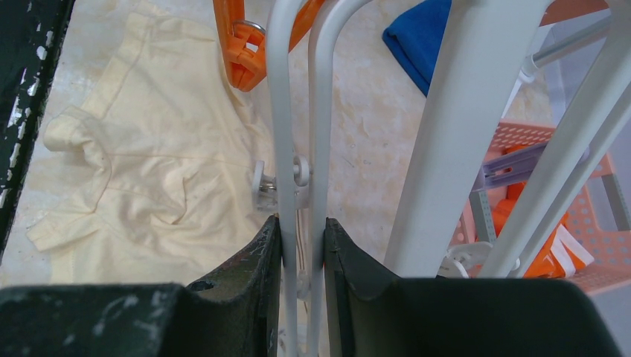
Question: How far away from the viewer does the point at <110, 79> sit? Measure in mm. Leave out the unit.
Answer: 287

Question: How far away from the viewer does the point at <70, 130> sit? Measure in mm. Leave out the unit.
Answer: 228

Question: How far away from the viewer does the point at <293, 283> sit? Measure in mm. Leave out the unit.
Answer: 134

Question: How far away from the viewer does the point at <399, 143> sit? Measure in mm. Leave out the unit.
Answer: 408

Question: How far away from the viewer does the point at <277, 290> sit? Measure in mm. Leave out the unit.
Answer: 119

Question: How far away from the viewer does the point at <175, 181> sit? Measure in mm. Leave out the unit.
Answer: 285

